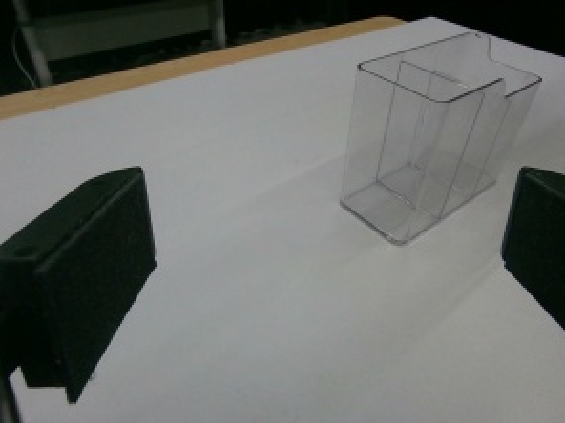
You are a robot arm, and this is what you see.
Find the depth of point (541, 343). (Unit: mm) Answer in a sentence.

In this image, the depth of point (541, 343) is roughly 214 mm.

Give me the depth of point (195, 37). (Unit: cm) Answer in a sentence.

The estimated depth of point (195, 37) from the camera is 210 cm.

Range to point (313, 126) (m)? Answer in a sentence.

Point (313, 126) sits 0.39 m from the camera.

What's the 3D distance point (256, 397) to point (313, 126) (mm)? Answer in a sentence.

The distance of point (256, 397) from point (313, 126) is about 264 mm.

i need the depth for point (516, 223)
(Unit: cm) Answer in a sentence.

Looking through the camera, point (516, 223) is about 9 cm away.

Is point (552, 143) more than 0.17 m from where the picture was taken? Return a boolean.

True

